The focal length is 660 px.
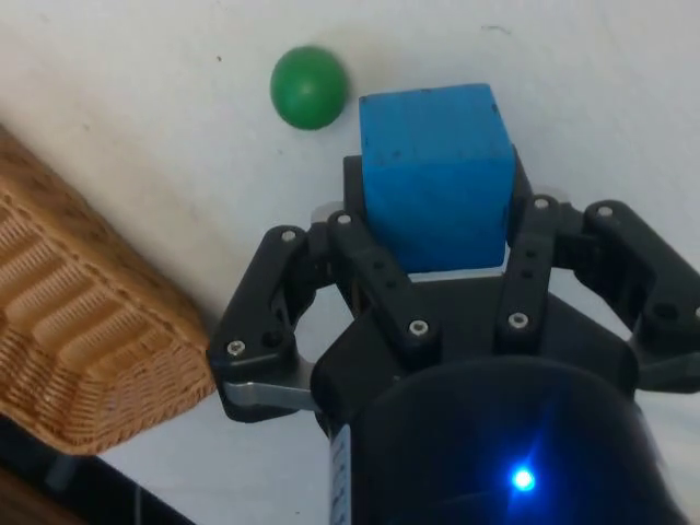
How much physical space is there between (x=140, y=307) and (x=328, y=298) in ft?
0.443

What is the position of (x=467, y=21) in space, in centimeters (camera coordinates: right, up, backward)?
(6.2, 13.5, -35.7)

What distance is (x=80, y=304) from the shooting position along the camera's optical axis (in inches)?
19.97

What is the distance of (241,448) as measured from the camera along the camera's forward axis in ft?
2.099

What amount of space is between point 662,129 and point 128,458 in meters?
0.561

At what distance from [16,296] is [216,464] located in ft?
0.843

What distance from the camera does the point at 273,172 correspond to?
16.98 inches

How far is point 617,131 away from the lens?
1.274 feet

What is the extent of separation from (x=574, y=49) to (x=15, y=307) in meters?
0.437

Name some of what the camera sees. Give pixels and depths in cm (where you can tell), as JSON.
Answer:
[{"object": "basket", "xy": [97, 327], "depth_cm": 52.2}, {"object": "cube", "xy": [435, 175]}]

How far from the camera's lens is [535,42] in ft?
1.181

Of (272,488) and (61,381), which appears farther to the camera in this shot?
(272,488)

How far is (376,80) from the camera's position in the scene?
38.3cm

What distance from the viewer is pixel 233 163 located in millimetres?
431

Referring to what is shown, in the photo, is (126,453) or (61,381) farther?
(126,453)

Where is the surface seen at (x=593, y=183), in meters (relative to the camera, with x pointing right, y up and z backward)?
(0.148, 0.056, -0.411)

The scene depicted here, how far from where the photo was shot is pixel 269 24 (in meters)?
0.369

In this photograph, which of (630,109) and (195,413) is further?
(195,413)
